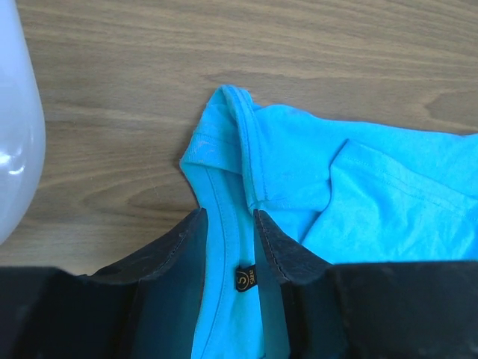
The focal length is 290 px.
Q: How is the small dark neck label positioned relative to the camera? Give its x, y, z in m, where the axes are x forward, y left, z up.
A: [0.188, -0.004, -0.062]
